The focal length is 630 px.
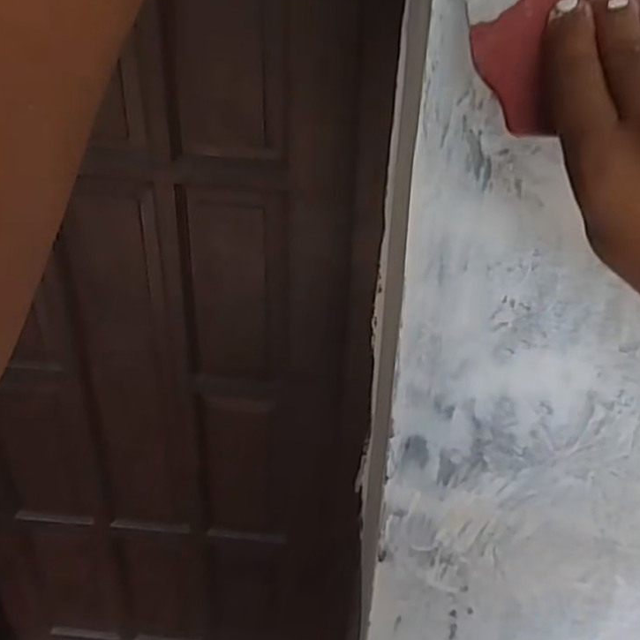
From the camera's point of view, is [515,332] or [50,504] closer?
[515,332]

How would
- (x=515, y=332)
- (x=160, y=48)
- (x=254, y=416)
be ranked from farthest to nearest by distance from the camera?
(x=254, y=416) → (x=160, y=48) → (x=515, y=332)

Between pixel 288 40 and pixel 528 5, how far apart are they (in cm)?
65.2

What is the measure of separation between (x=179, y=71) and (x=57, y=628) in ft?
4.387

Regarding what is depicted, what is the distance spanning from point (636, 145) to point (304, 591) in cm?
142.8

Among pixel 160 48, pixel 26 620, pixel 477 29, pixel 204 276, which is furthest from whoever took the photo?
pixel 26 620

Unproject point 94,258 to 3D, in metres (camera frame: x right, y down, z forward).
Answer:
(-0.359, -0.108, 1.045)

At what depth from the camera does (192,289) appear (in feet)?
3.518

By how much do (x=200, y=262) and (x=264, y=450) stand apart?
0.404 meters

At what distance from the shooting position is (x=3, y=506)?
4.568 feet

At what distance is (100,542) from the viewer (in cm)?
145.4

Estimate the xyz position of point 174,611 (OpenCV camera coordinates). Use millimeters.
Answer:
(-330, 668, 1562)

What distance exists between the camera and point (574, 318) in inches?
13.55

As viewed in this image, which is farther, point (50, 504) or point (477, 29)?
point (50, 504)

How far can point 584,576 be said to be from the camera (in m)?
0.458

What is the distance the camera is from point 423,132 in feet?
0.975

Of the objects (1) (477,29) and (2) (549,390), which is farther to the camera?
(2) (549,390)

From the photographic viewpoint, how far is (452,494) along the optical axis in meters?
0.434

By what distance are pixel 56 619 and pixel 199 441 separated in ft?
2.170

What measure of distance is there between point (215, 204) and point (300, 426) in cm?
44.5

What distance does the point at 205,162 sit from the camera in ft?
3.089

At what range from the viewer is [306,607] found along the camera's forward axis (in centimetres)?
147.1

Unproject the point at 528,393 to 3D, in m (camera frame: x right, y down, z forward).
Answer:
(0.129, 0.043, 0.378)
